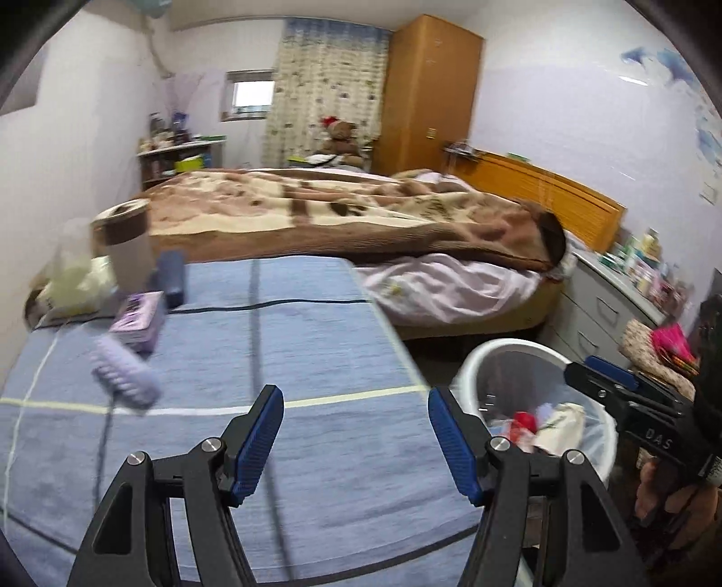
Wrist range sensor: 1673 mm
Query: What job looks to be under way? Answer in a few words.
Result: Possibly tidying the table
Query: Distance of the blue cloth at column 289, row 361 relative to the purple box at column 136, row 319? Measure in centimetres.
Result: Around 18.3 cm.
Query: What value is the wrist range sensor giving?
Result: The wrist range sensor reads 1673 mm.
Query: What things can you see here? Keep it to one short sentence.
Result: I can see a blue-covered table, a purple box, a lavender bumpy object, a white bin, a bed, a wardrobe, a curtain and a teddy bear.
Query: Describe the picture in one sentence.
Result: An open gripper is held over a table with a few items on its left side, in a bedroom with an unmade-looking bed behind and a lined bin to the right.
